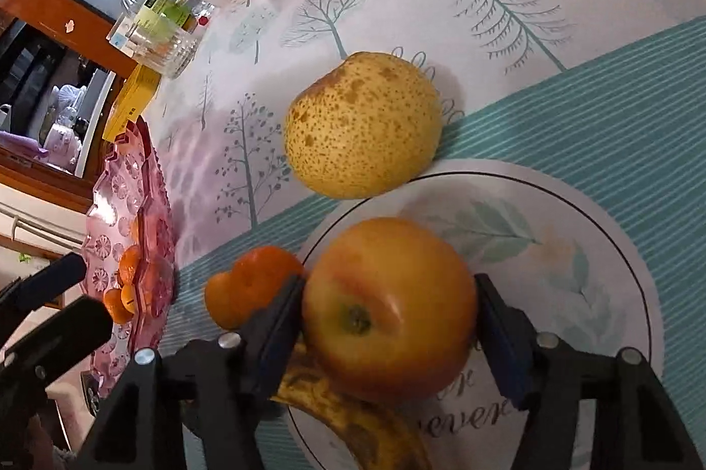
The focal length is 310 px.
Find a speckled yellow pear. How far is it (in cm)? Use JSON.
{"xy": [364, 124], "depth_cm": 10.9}
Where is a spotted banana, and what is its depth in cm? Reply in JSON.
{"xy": [365, 431], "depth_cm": 9.8}
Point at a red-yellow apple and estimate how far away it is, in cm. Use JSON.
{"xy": [389, 307], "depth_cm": 8.2}
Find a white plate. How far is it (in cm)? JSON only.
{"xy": [589, 254], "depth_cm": 10.9}
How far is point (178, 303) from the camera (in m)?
0.218
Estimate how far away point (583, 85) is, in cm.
12.7
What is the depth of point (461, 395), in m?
0.115
